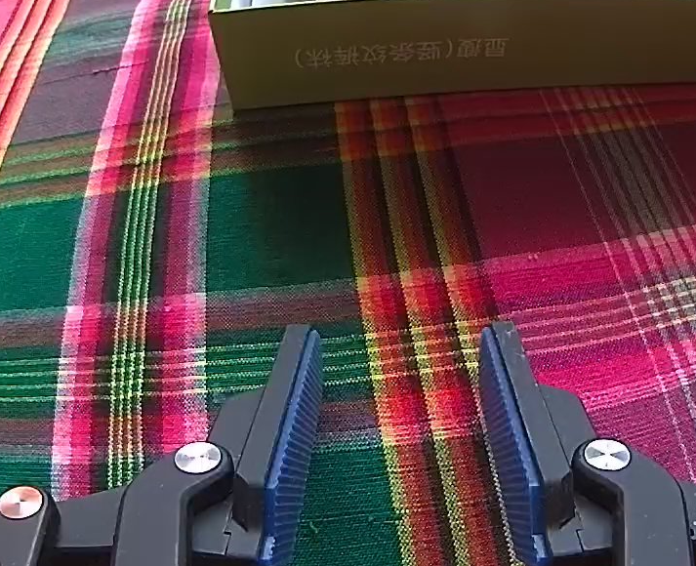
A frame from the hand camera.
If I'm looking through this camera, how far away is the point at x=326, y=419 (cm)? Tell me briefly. Relative to the camera, the point at x=326, y=419 sits at a depth of 12.6 cm.
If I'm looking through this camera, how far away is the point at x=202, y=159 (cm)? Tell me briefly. Relative to the camera, the point at x=202, y=159 sits at a depth of 16.5 cm.
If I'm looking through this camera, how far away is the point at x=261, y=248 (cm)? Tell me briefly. Relative to the camera, the point at x=261, y=248 sits at a depth of 14.9 cm.
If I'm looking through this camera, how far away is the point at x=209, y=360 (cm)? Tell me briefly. Relative to the camera, the point at x=209, y=360 sits at a depth of 13.4 cm.
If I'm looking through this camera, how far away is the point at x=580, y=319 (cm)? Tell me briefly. Relative to the camera, the point at x=580, y=319 sits at a depth of 13.1 cm.
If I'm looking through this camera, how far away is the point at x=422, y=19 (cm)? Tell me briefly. Relative to the camera, the point at x=422, y=19 sits at a depth of 14.4 cm.
